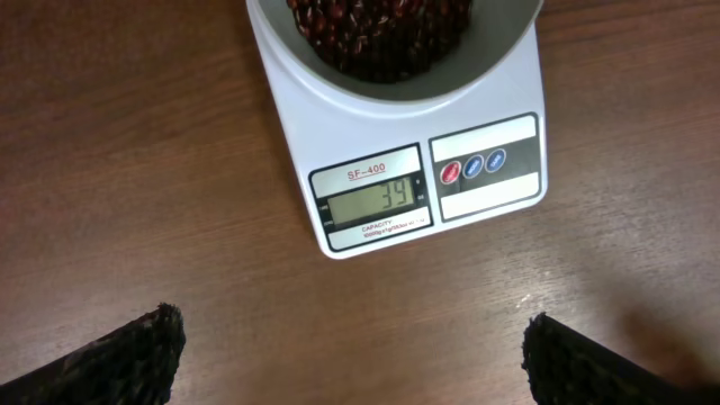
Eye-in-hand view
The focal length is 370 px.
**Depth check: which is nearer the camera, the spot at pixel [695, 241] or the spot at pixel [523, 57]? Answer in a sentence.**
Between the spot at pixel [523, 57] and the spot at pixel [695, 241], the nearer to the camera turns out to be the spot at pixel [523, 57].

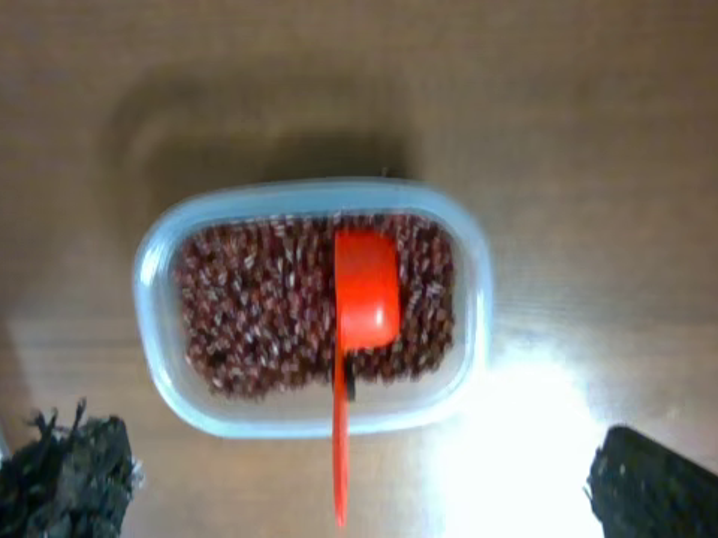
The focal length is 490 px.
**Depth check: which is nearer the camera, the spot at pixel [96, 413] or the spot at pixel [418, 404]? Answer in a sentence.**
Between the spot at pixel [418, 404] and the spot at pixel [96, 413], the nearer to the camera turns out to be the spot at pixel [418, 404].

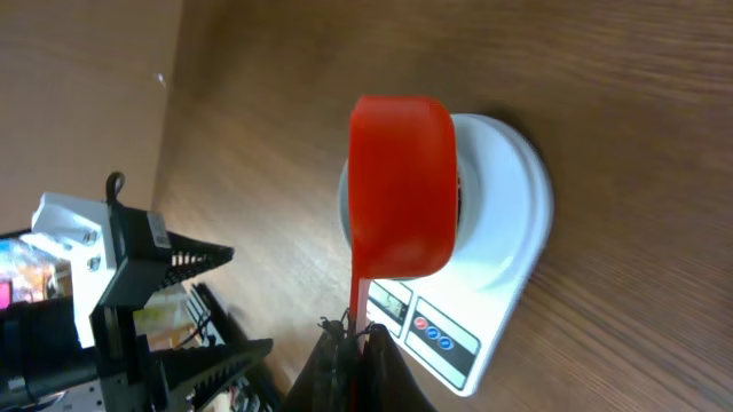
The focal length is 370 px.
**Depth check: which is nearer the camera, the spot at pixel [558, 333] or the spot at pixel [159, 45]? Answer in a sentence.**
Between the spot at pixel [159, 45] and the spot at pixel [558, 333], the nearer to the camera turns out to be the spot at pixel [558, 333].

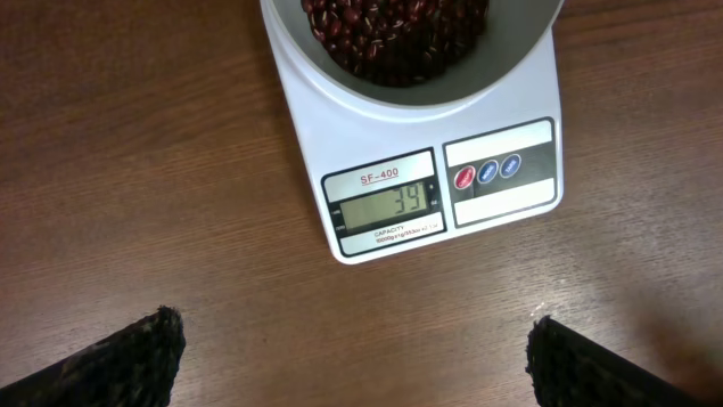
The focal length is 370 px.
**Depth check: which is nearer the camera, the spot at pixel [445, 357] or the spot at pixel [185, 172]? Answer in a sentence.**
Between the spot at pixel [185, 172] and the spot at pixel [445, 357], the nearer to the camera turns out to be the spot at pixel [185, 172].

